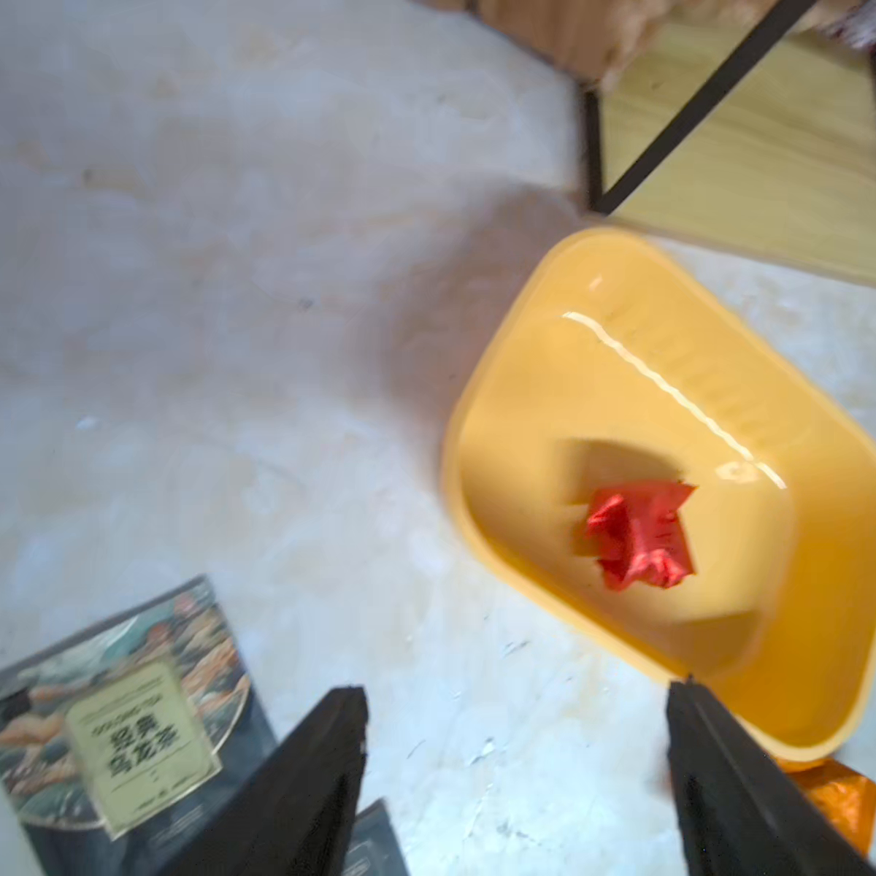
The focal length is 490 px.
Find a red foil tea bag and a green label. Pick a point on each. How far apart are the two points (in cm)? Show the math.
Red foil tea bag: pixel (636, 527), depth ≈ 25.0 cm
Green label: pixel (135, 728), depth ≈ 19.2 cm
Gap across the image ≈ 22.0 cm
Depth gap = 25.0 − 19.2 = 5.8 cm
Distance = √(gap across the image² + depth gap²) = √(22.0² + 5.8²) = 22.8 cm
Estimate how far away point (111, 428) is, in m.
0.203
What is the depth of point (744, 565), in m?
0.306
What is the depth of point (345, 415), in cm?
23.7
